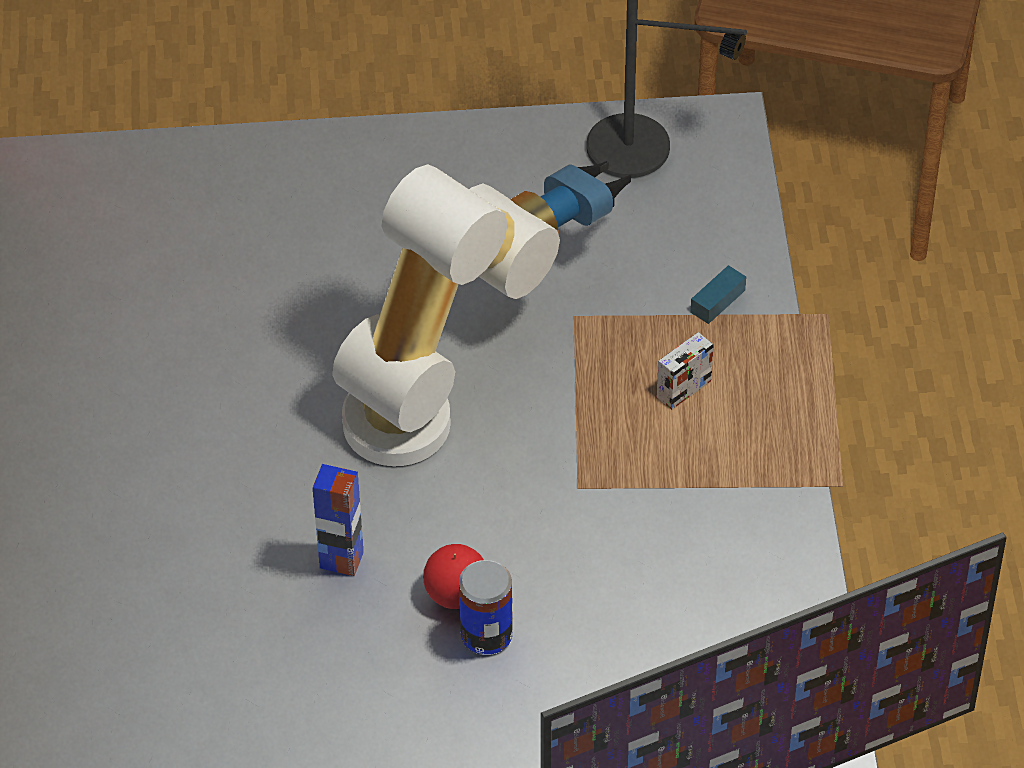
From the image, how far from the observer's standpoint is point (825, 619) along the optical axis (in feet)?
11.931

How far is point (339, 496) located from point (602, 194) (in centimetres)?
61.0

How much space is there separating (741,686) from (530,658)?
0.524 meters

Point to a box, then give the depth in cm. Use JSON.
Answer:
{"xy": [338, 519], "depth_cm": 412.7}

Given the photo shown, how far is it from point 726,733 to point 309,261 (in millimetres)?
1134

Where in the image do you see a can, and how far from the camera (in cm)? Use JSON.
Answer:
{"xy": [486, 607], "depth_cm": 405.2}

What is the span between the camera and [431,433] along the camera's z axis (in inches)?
170.01

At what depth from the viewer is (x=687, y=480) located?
14.137 feet

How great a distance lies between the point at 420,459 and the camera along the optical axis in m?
4.325

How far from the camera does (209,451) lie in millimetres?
4346

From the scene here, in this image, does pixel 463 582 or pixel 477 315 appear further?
pixel 477 315

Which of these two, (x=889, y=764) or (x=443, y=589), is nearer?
(x=443, y=589)

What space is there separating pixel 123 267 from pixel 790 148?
61.38 inches

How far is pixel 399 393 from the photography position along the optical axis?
421.8 centimetres

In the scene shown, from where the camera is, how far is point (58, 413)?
438.9 cm

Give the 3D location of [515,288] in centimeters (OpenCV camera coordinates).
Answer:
(0.5, -12.7, 432.9)

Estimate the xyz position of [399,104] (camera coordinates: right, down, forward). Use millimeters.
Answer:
(-199, -494, 5770)

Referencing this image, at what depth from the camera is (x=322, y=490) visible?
4088 mm

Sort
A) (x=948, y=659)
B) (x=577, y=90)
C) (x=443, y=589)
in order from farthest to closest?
1. (x=577, y=90)
2. (x=443, y=589)
3. (x=948, y=659)
